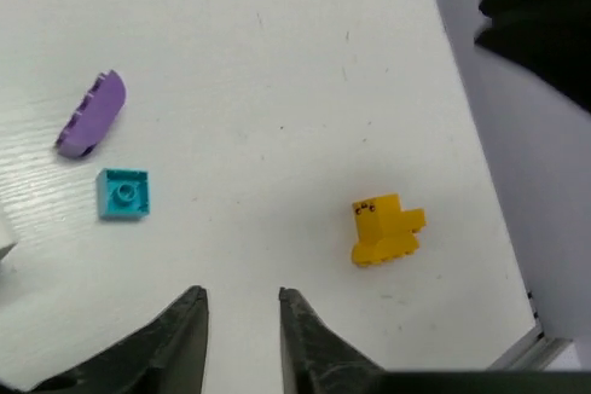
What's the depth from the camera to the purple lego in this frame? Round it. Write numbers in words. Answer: thirty-one centimetres
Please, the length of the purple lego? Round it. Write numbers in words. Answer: seven centimetres
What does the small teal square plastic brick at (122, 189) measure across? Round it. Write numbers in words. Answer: three centimetres
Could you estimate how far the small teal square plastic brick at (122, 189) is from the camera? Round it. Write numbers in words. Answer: thirty-four centimetres
